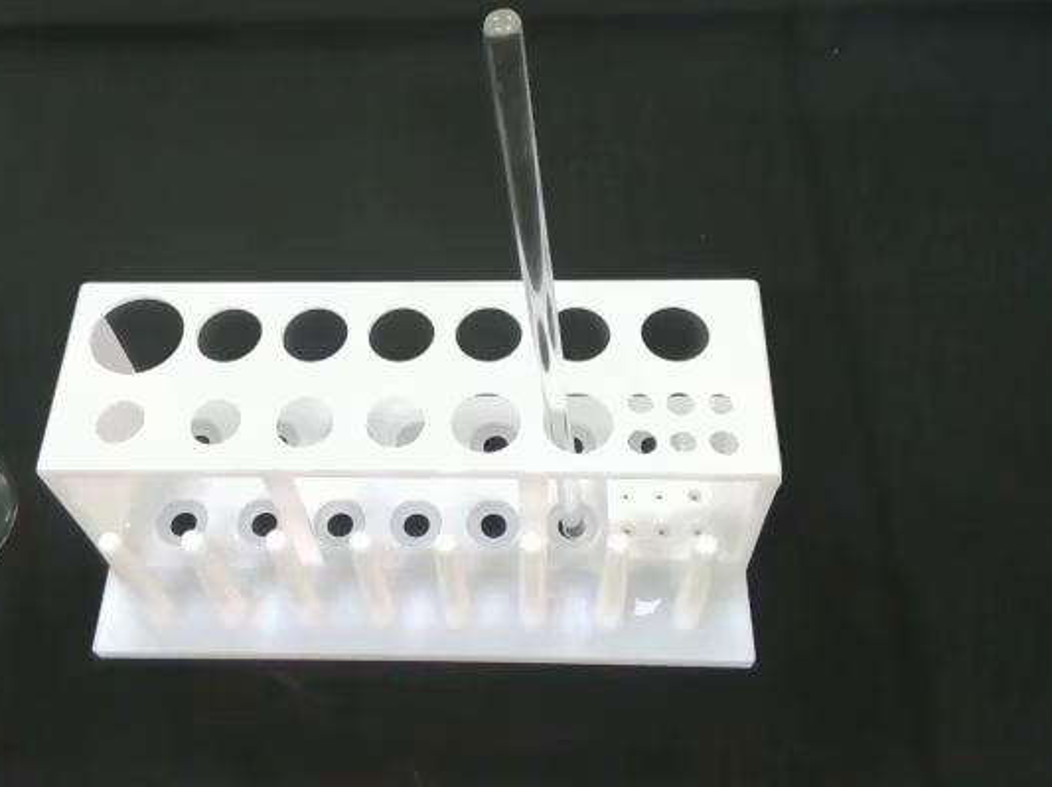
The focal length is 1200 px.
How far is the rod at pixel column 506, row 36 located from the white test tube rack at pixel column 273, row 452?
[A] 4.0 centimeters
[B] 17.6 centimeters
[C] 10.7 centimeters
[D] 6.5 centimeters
[B] 17.6 centimeters
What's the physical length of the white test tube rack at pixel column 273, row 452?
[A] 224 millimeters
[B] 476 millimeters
[A] 224 millimeters
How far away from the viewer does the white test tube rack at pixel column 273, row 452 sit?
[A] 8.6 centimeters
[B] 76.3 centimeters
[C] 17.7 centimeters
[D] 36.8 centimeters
[D] 36.8 centimeters
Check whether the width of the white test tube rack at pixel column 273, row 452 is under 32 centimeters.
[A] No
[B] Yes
[B] Yes
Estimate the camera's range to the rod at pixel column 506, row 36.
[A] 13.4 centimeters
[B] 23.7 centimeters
[B] 23.7 centimeters
